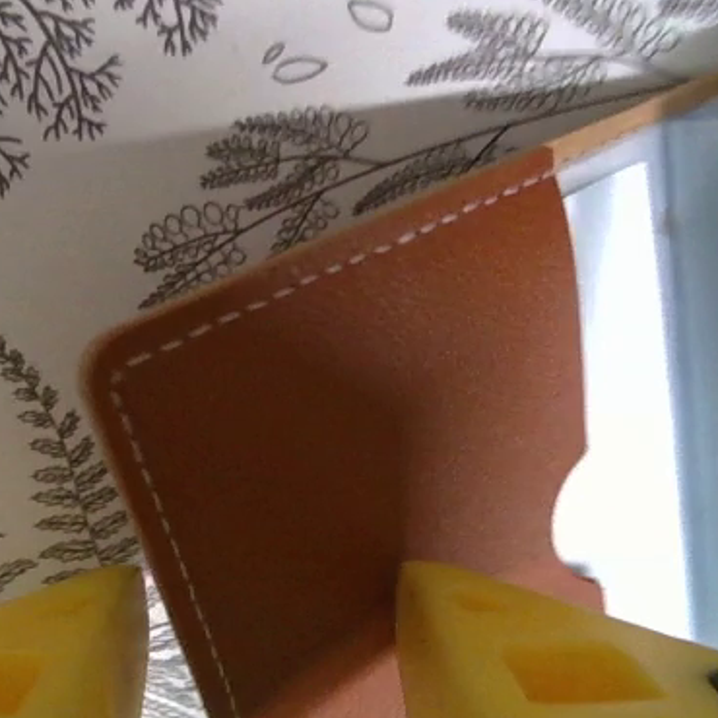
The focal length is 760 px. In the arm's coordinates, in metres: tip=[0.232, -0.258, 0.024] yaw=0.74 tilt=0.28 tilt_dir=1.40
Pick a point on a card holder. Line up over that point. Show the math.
Card holder: at (356, 408)
Spot straight below the gripper: (271, 598)
Error right in the picture ≈ 0.010 m
Error up in the picture ≈ 0.025 m
Picture right, in the arm's axes = (cos(yaw), sin(yaw)) = (cos(0.74), sin(0.74)) = (0.738, 0.674)
Picture up, in the arm's axes = (-sin(yaw), cos(yaw)) = (-0.674, 0.738)
Move = error right × picture right + error up × picture up = 0.010 × (0.738, 0.674) + 0.025 × (-0.674, 0.738) = (-0.009, 0.025) m
Goal = tip + move = (0.232, -0.258) + (-0.009, 0.025) = (0.223, -0.233) m
Length of the move = √((-0.009)² + 0.025²) = 0.027 m
Lined up to begin with (within 0.02 m)? 0.027 ≥ 0.02, so no
